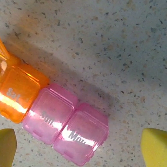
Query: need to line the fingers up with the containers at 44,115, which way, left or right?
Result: left
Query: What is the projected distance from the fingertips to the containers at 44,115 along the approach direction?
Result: 1.1 in
